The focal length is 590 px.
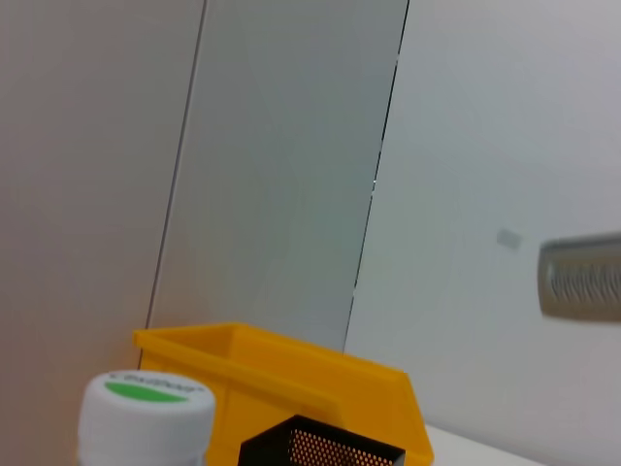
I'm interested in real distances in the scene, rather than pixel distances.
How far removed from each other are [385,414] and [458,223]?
38.2 centimetres

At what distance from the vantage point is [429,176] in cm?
83.8

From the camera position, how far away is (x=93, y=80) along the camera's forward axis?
43.5 centimetres

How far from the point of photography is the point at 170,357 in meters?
0.453

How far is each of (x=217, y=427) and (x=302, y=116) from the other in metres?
0.376

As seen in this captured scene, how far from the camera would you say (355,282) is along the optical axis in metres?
0.870

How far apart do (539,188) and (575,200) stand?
1.81 inches

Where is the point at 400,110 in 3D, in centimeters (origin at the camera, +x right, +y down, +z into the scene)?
(14.1, -18.4, 86.6)

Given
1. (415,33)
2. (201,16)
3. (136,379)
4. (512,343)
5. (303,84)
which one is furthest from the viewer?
(415,33)

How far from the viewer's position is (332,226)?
78.3 centimetres

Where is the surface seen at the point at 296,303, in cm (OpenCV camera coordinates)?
(-0.9, 8.4, 73.3)

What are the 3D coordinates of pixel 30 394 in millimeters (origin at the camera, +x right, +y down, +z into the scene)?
(-198, 115, 432)

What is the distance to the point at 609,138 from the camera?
0.739 metres

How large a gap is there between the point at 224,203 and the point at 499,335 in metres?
0.417

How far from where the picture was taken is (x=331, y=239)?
2.579 ft

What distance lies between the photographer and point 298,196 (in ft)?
2.287

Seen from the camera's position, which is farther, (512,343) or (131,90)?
(512,343)

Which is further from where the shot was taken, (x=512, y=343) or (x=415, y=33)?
(x=415, y=33)

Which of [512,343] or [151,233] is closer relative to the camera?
[151,233]

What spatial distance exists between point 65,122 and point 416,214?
536 millimetres

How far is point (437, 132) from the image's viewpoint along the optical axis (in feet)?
2.750

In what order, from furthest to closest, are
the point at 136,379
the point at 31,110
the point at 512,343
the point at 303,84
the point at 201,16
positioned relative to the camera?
1. the point at 512,343
2. the point at 303,84
3. the point at 201,16
4. the point at 31,110
5. the point at 136,379

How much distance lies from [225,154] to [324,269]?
0.264 m
